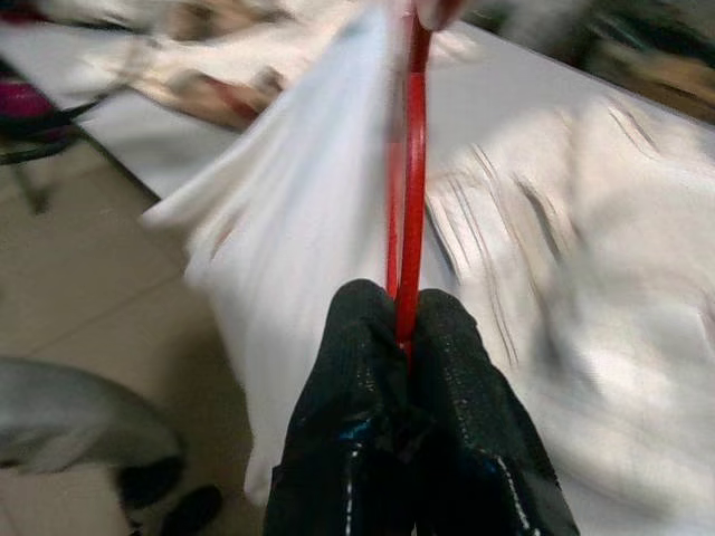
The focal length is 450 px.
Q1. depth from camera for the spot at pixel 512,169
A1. ~43.2 centimeters

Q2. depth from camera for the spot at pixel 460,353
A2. ~7.0 centimeters

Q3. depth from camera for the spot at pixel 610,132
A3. ~46.6 centimeters

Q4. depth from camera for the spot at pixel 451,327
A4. ~7.6 centimeters

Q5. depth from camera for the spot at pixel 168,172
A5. ~42.4 centimeters

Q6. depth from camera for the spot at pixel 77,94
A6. ~48.9 centimeters

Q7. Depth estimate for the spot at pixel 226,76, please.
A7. ~53.4 centimeters

